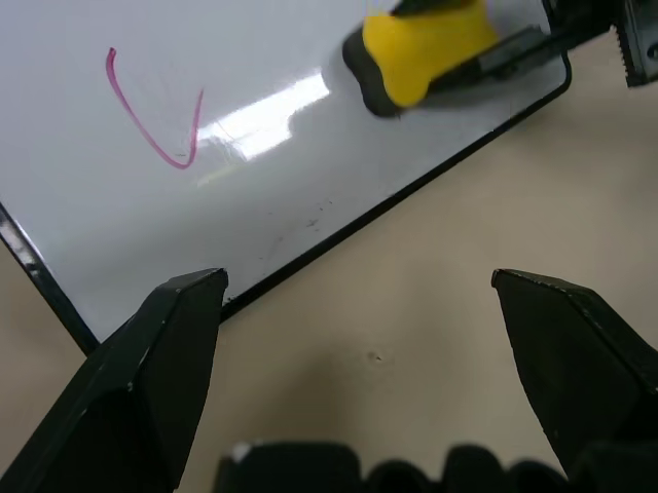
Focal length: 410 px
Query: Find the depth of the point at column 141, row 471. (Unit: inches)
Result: 2.5in.
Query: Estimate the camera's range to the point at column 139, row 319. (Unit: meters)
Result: 0.068m.
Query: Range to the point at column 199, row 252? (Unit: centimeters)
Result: 13.2cm.
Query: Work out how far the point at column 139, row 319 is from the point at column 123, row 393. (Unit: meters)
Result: 0.014m.
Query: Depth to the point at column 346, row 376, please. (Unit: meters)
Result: 0.134m.
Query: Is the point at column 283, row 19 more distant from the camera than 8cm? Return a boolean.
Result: True
